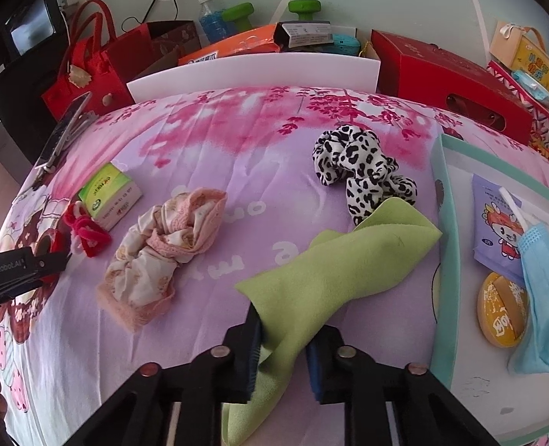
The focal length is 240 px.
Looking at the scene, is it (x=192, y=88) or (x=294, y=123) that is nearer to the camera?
(x=294, y=123)

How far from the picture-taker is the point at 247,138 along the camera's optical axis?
0.208m

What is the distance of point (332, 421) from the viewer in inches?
3.36

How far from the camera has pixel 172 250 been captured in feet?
0.416

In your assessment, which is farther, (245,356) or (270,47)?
(270,47)

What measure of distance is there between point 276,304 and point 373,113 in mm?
224

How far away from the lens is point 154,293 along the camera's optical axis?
0.382 feet

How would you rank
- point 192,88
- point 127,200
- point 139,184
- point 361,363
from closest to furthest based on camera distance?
point 361,363 < point 127,200 < point 139,184 < point 192,88

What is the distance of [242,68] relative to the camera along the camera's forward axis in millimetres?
280

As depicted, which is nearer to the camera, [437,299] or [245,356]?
[245,356]

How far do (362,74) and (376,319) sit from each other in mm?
299

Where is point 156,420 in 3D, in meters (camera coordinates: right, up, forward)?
(-0.035, -0.055, 0.043)

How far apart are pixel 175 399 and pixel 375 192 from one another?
0.139 metres

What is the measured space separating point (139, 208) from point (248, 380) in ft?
0.549

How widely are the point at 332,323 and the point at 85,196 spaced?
0.228m

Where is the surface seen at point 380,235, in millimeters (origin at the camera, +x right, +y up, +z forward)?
(53, -5, 109)

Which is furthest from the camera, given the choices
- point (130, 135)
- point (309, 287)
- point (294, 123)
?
point (130, 135)

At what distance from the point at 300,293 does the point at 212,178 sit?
126mm

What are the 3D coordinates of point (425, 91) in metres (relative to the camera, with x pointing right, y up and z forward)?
(0.236, 0.218, 0.277)

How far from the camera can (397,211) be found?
0.124 m

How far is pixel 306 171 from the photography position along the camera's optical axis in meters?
0.179

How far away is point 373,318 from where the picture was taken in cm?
11.5

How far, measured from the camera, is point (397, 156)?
0.182 metres
